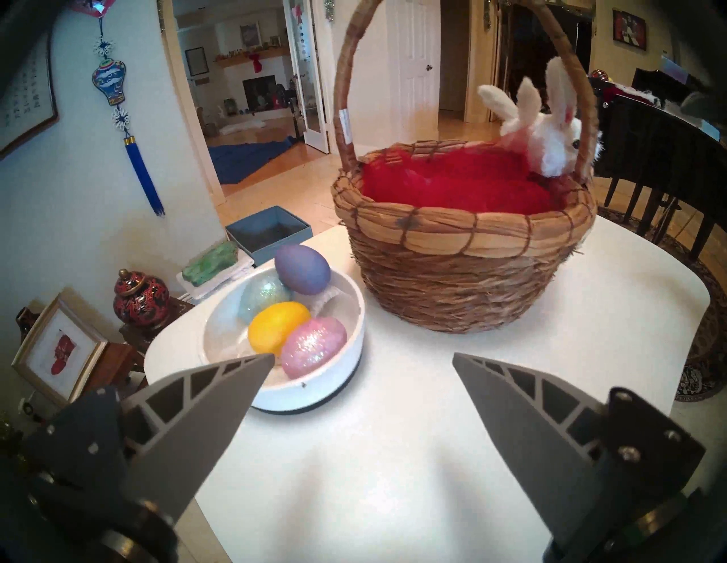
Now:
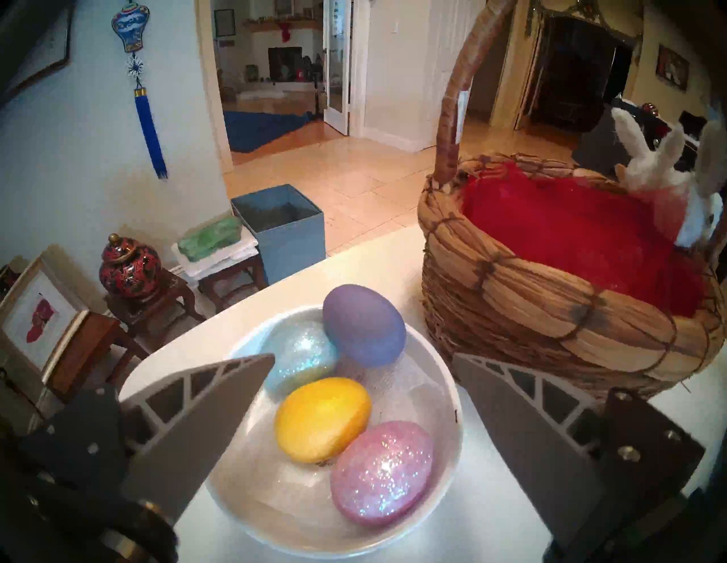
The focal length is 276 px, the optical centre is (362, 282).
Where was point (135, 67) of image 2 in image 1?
[122, 118]
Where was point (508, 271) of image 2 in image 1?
[364, 211]
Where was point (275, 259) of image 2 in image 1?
hidden
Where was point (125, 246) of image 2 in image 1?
[134, 279]
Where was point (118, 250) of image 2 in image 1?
[129, 283]
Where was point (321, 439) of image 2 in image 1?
[273, 334]
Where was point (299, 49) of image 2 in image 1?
[272, 77]
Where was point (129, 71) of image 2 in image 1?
[116, 122]
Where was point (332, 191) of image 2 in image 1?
[319, 207]
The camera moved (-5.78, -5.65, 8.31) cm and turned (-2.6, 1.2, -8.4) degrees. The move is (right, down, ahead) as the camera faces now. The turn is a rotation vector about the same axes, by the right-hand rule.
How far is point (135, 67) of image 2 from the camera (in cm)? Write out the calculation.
Match in image 1: (122, 118)
Lens distortion: too large to triangulate
Depth by eye ~ 68.6 cm
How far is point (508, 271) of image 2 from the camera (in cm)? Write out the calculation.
Match in image 1: (364, 211)
Lens distortion: small
Without the rotation = (364, 211) rotated by (2.6, -1.2, 8.4) degrees = (370, 198)
Shift in x = 370 - 508 = -138 px
Pixels from centre = 370 - 362 = 8 px
Depth = (focal length * move right - pixels from centre * move ahead) / shift = (276 * (-5.78) - 8 * 8.31) / (-138) = (-1595.28 - 66.48) / (-138) = -1661.76 / (-138) = 12.0 cm
